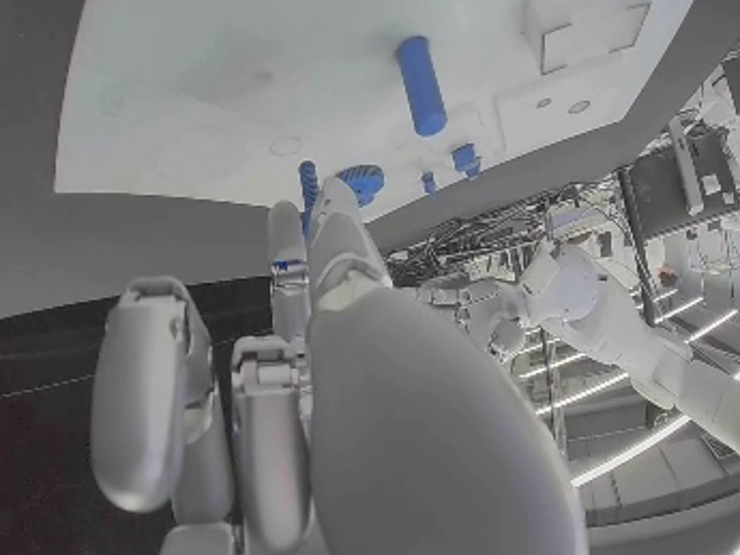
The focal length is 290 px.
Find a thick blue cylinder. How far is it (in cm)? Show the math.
Position in the image: (412, 54)
Opposite edges: (409, 39), (433, 133)
Span in the image = √((433 − 409)² + (133 − 39)²) = 97 px
Actual span ≈ 4.2 cm
Distance = focal length × actual span / span in the image = 290 × 4.2 / 97 = 12.6 cm
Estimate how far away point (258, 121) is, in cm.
15.2
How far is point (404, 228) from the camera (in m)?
0.61
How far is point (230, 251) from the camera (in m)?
0.38
